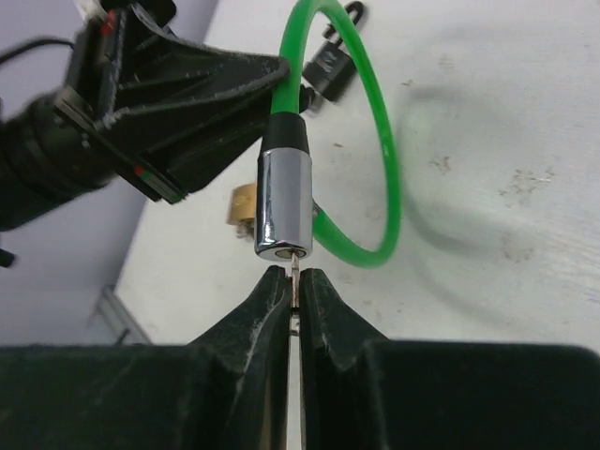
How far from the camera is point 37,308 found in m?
0.701

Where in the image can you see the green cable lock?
[387, 141]

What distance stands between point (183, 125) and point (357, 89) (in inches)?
11.39

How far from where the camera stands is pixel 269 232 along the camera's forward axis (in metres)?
0.146

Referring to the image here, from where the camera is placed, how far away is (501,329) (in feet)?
0.923

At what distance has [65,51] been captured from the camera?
61.0 centimetres

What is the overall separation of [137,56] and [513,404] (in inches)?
8.89

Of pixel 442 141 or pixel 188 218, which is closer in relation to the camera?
pixel 442 141

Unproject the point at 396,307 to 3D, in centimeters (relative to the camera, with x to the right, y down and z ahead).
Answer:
(8.1, 7.0, 34.2)

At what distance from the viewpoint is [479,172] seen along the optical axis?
317mm

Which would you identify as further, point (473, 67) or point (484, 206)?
point (473, 67)

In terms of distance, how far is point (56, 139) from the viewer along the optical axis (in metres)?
0.208

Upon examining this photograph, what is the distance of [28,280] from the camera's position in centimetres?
67.8

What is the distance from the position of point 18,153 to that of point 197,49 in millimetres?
110

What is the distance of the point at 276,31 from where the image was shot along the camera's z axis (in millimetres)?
557

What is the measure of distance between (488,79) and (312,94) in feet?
0.623

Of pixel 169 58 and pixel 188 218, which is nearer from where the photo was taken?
pixel 169 58

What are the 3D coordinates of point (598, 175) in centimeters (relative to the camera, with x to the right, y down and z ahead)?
(19.5, -3.2, 26.1)
